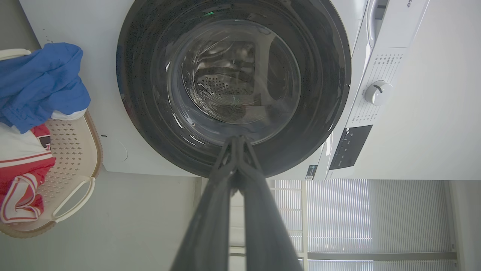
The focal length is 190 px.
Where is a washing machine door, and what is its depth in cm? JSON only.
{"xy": [157, 124], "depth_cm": 44.9}
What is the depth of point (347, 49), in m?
0.348
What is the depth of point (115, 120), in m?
0.505
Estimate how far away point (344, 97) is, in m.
0.387
